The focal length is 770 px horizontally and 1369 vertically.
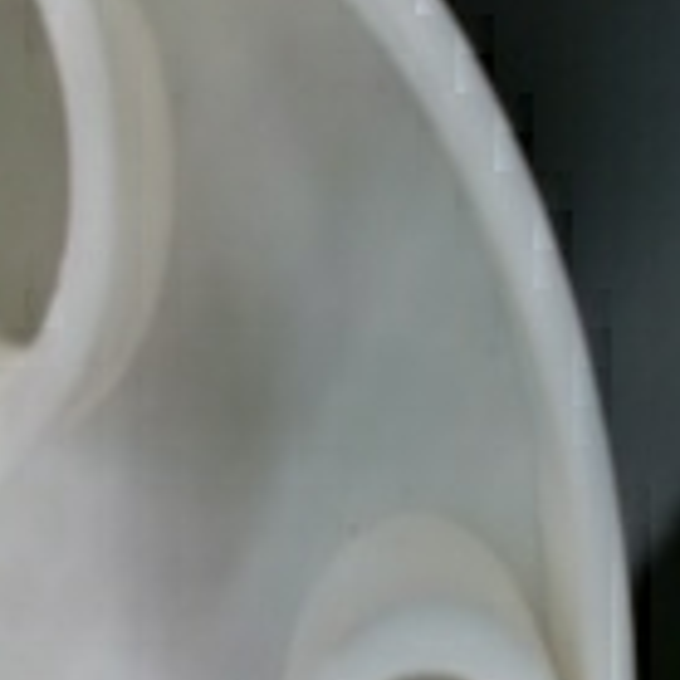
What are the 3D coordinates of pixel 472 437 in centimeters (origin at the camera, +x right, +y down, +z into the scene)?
(2.0, 0.8, 11.4)

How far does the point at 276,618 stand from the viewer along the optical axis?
4.66 inches

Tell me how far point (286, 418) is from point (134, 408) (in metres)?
0.022

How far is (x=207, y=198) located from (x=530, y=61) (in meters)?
0.048

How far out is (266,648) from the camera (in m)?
0.119

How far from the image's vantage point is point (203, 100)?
0.365 ft

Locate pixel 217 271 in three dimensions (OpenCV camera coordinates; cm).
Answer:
(-1.8, -0.6, 11.5)

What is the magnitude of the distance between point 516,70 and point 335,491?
4.4cm

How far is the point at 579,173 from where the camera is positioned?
0.375 ft

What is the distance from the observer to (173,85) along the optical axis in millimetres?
110

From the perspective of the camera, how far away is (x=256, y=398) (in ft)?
0.383

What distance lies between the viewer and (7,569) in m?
0.118

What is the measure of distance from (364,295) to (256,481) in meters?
0.023

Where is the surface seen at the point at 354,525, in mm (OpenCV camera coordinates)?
(2, 16, 116)

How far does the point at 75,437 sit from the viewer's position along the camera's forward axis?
0.116 meters

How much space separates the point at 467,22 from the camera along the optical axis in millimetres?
110
